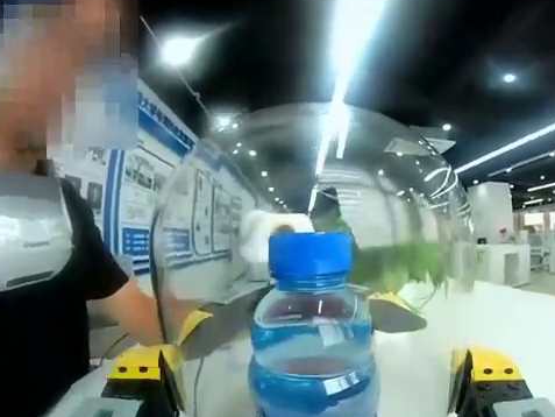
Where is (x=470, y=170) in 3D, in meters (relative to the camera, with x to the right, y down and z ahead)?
(3.912, -0.907, 3.903)

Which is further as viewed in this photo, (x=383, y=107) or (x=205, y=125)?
(x=205, y=125)

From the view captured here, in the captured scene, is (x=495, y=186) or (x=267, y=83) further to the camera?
(x=495, y=186)

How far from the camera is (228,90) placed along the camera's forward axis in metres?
2.899

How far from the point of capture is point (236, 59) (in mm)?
2363

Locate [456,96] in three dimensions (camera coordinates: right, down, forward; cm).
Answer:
(213.4, -149.7, 223.9)

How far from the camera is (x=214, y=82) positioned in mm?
2730

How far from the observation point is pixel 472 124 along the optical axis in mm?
2609

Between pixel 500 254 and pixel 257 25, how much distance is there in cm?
448.3

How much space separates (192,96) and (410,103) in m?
2.870

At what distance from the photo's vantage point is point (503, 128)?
94.09 inches

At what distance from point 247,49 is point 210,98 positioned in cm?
103.6

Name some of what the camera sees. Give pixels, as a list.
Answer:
- clear dome cover (320,283)
- Mizone bottle (312,381)
- solid blue cap (310,258)
- person (16,294)

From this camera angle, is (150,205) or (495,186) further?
(495,186)

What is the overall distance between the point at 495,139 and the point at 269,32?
365.8 centimetres

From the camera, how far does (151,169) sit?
2.347 metres

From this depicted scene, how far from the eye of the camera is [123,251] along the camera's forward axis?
5.993 ft

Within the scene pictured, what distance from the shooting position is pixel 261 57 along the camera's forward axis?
233.2cm
